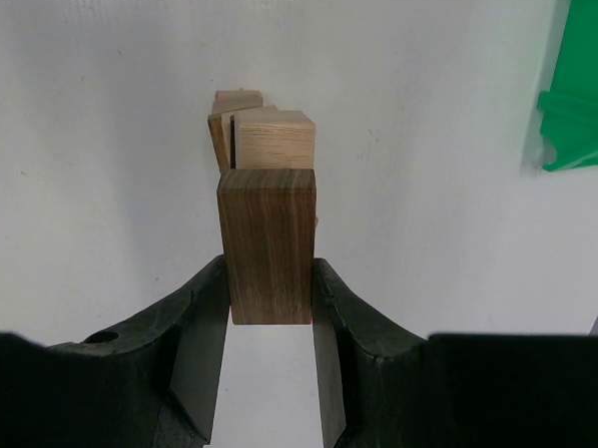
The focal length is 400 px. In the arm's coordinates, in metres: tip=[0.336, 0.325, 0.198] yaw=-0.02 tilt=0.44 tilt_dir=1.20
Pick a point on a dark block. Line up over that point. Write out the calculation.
Dark block: at (266, 245)
Where the gripper would land: (271, 264)
Offset right in the image: about -0.002 m
Offset up in the image: about 0.016 m
Image right, in the arm's axes = (cos(yaw), sin(yaw)) = (cos(-0.02), sin(-0.02)) = (1.000, -0.020)
Image up, in the arm's axes = (-sin(yaw), cos(yaw)) = (0.020, 1.000)
Move = offset right * image right + offset up * image up = -0.002 * (1.000, -0.020) + 0.016 * (0.020, 1.000) = (-0.002, 0.016) m
Target = tip + move = (0.336, 0.325) + (-0.002, 0.016) = (0.334, 0.341) m
Distance to move = sqrt((-0.002)^2 + 0.016^2) = 0.016 m
Lined up already (within 0.02 m)? 0.016 < 0.02, so yes
